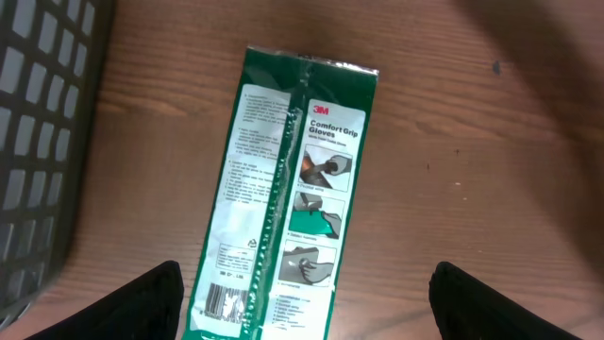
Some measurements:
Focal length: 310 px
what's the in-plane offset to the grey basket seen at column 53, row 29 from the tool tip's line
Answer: left 7.1 inches and up 2.6 inches
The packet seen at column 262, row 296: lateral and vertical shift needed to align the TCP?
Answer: left 1.6 inches and down 6.7 inches
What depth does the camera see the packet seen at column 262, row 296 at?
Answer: approximately 11.8 inches
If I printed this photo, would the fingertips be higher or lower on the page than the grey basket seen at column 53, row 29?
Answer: lower
